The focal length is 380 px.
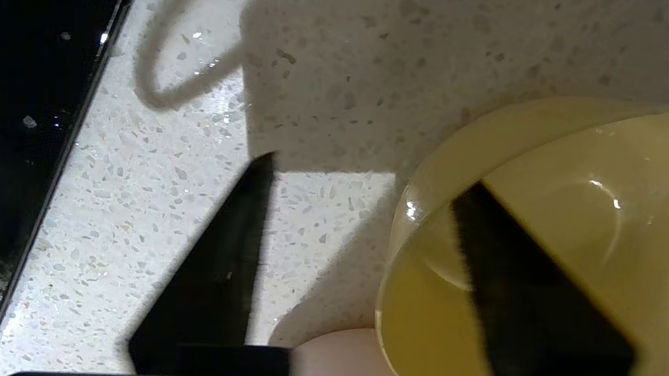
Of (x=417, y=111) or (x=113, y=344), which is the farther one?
(x=113, y=344)

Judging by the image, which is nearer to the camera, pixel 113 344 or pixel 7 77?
pixel 7 77

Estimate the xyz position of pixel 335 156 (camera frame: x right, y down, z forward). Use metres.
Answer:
(0.000, -0.011, 0.136)

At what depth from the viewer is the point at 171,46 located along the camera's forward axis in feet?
0.38

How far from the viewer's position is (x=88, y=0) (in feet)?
0.35

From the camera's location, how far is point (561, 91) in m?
0.13

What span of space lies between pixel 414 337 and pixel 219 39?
0.396ft

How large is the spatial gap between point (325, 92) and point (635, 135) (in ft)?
0.34

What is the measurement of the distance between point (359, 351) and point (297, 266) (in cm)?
4.6

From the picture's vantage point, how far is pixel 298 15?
112 mm

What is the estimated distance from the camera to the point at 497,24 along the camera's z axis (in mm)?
115

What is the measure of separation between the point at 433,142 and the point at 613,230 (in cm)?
8.1

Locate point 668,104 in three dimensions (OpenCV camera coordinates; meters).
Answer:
(0.112, -0.028, 0.130)

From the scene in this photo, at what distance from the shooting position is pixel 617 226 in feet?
0.48

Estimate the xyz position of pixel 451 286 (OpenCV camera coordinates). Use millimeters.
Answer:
(50, 42, 162)

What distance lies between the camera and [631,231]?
146mm

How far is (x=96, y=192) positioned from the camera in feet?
0.46

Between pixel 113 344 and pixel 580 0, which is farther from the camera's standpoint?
pixel 113 344

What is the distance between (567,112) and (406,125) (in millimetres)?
48

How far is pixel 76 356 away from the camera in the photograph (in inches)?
7.37

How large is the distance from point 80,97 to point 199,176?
4.5cm
